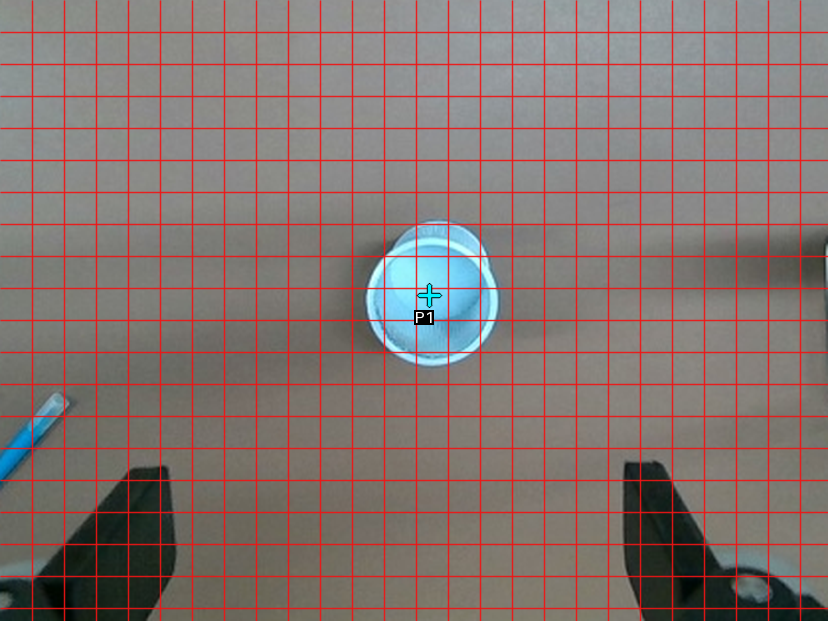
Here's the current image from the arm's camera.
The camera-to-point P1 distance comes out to 60 centimetres.
